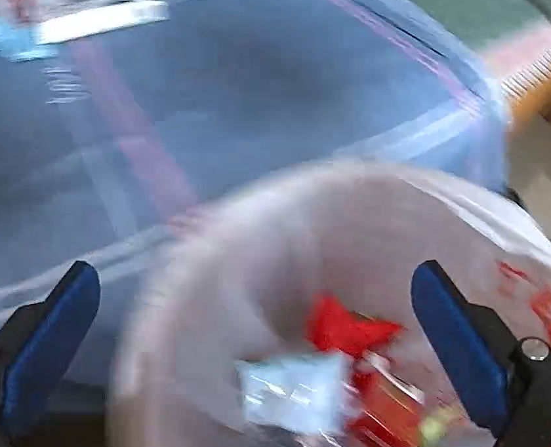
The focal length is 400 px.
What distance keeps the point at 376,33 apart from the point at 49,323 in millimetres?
475

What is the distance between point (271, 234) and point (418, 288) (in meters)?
0.127

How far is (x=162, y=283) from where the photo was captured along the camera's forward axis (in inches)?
6.99

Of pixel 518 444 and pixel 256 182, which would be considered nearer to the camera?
pixel 518 444

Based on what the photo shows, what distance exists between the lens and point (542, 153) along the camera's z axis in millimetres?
958

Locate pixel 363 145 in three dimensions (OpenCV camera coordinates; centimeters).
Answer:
(7.4, -6.4, 32.7)

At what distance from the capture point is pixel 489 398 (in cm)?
7.1

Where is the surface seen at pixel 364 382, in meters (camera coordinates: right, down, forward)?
(0.068, 0.124, 0.289)

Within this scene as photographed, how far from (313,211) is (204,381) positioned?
0.117 m

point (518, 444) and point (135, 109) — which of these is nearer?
point (518, 444)

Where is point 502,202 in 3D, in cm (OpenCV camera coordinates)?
(15.6, -0.9, 24.7)

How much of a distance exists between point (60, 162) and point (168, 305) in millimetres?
161

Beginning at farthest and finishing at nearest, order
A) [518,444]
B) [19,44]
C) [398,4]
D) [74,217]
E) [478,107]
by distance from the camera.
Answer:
[398,4] > [478,107] > [19,44] > [74,217] > [518,444]

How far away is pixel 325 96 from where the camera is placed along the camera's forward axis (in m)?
0.351

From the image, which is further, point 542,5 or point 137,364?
point 542,5

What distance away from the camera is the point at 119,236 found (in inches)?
9.52

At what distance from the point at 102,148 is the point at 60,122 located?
51 millimetres

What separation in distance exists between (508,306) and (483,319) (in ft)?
0.719

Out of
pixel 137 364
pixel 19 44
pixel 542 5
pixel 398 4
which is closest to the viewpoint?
pixel 137 364

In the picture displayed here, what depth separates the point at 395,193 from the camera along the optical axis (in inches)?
9.68

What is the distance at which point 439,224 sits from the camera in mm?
254

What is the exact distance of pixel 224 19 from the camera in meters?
0.409

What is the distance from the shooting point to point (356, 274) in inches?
12.36
